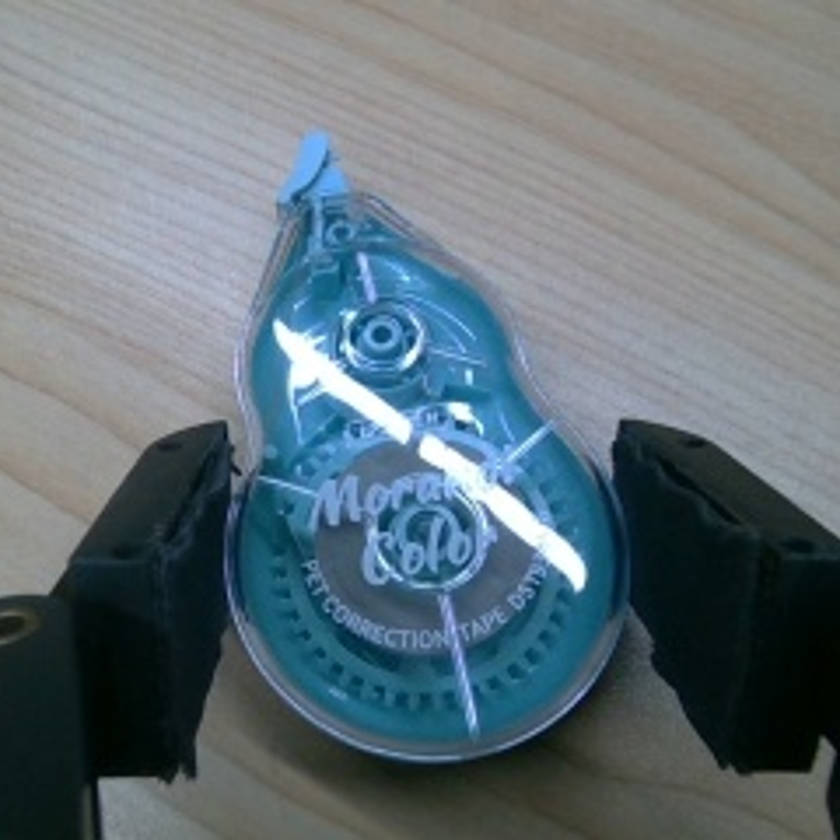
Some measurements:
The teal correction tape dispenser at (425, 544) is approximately 3.9 cm in width.
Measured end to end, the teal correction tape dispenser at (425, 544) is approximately 5.9 cm.
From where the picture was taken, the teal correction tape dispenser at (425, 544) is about 8.0 cm away.
